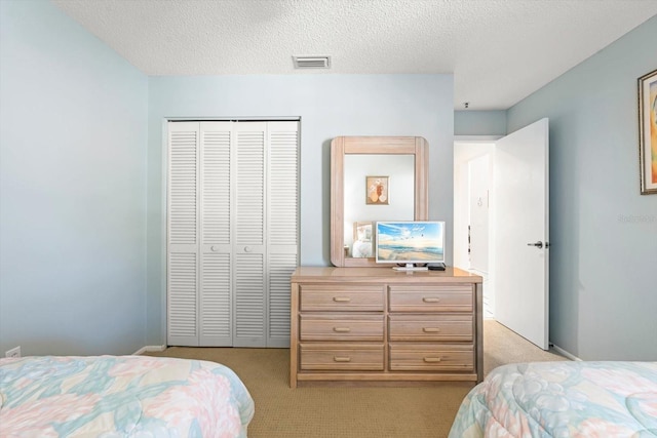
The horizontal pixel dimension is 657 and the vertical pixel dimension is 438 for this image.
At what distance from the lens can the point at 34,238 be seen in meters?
1.87

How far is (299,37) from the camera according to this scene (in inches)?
91.4

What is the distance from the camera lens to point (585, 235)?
2660 millimetres

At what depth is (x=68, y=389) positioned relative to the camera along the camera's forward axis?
1037 millimetres

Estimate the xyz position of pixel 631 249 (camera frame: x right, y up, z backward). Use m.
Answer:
(2.09, -0.21, -2.25)

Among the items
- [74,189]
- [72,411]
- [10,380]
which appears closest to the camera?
[72,411]

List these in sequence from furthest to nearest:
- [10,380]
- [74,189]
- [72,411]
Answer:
[74,189] → [10,380] → [72,411]

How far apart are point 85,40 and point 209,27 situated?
2.87 ft

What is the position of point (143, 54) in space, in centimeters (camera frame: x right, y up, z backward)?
(-147, 130, -258)

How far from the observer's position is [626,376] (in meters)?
1.09

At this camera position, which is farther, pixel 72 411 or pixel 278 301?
pixel 278 301

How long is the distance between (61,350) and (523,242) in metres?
3.86

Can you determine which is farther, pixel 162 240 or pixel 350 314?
pixel 162 240

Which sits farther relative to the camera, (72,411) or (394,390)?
(394,390)

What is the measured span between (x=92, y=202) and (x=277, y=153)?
1.46 meters

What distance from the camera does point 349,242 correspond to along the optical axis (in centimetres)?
279

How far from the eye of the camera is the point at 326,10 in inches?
80.0

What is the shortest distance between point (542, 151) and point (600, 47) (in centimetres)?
85

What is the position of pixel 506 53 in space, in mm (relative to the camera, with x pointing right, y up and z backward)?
(1390, 1290, -2543)

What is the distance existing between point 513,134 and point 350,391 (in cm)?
294

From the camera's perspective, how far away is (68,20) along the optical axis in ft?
6.93

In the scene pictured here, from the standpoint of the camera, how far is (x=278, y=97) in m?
2.92

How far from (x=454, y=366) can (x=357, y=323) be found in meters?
0.73
